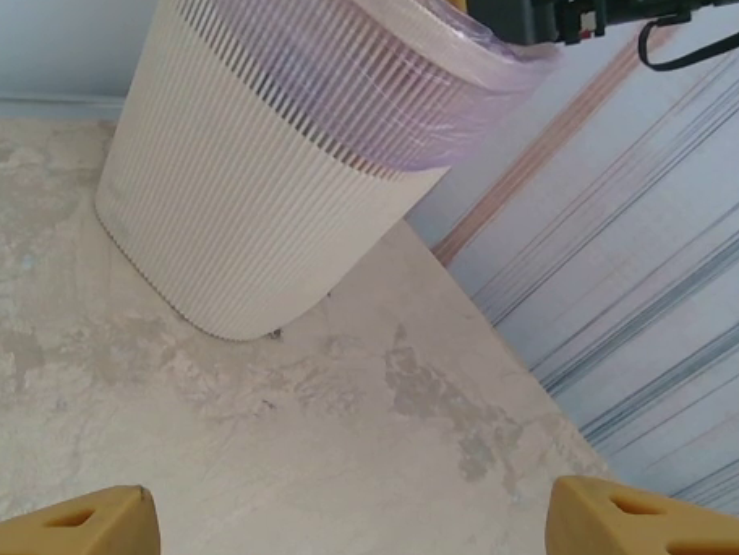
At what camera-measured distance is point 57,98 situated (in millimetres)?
623

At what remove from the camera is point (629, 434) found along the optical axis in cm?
77.0

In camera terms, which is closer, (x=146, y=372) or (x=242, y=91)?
(x=242, y=91)

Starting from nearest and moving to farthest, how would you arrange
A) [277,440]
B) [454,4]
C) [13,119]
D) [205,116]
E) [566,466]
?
[454,4]
[205,116]
[277,440]
[13,119]
[566,466]

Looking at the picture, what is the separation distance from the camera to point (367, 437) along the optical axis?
0.532 metres

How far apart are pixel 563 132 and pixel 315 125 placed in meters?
0.468

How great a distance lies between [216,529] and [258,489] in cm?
4.5

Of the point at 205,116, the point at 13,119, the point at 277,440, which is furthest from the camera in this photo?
the point at 13,119

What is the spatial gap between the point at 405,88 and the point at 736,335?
528 millimetres

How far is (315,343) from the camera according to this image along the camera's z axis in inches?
22.47

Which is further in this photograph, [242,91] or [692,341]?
[692,341]

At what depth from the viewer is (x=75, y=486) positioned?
0.366m

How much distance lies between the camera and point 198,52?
1.299 feet

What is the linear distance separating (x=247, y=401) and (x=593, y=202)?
1.583 ft

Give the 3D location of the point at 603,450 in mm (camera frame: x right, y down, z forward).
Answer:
(289, 214, 792)

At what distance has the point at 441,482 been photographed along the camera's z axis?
21.58 inches

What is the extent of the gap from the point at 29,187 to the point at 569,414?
0.661 m

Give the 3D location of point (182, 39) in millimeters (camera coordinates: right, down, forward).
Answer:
(-122, -154, 403)

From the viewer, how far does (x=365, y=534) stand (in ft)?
1.528

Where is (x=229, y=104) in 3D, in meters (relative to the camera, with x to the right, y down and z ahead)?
(-0.089, -0.109, 0.396)

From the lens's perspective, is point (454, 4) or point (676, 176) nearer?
point (454, 4)

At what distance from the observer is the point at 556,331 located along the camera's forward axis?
0.803 metres

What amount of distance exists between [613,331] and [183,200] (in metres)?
0.540
